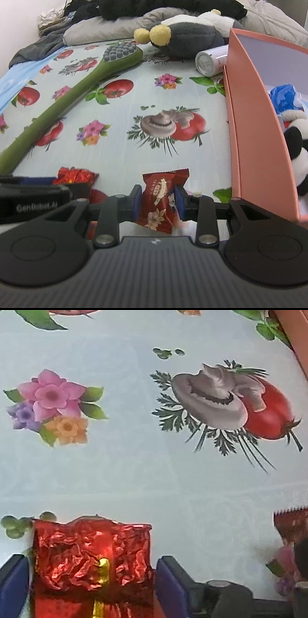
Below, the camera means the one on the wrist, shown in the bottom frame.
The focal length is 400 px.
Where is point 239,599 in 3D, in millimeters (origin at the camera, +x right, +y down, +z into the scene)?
(22, 33, 95)

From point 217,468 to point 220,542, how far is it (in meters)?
0.050

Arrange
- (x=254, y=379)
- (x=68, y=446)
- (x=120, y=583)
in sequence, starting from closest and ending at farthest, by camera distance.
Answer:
(x=120, y=583) < (x=68, y=446) < (x=254, y=379)

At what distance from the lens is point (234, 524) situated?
0.744ft

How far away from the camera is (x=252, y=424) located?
0.282 metres

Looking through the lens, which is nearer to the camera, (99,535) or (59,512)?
(99,535)

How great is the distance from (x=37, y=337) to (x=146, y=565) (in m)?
0.173

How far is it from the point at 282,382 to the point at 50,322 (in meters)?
0.195

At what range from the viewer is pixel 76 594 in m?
0.154

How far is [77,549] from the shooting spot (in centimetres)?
16.2

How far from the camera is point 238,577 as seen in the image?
20.8 cm

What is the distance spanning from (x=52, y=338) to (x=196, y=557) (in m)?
0.171

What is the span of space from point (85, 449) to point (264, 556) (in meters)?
0.119

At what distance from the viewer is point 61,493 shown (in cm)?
19.8

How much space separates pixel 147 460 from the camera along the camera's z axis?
23.0 centimetres

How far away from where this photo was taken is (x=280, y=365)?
34.2cm

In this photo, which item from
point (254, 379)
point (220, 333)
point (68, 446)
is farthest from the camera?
point (220, 333)

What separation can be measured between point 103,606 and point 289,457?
0.178m

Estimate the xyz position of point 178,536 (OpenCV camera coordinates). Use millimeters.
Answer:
(13, 38, 209)

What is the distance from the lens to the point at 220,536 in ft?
0.717

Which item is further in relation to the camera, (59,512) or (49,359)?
(49,359)

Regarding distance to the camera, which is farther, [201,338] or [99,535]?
[201,338]

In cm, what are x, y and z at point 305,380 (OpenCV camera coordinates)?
(14.1, -7.6, 34.5)
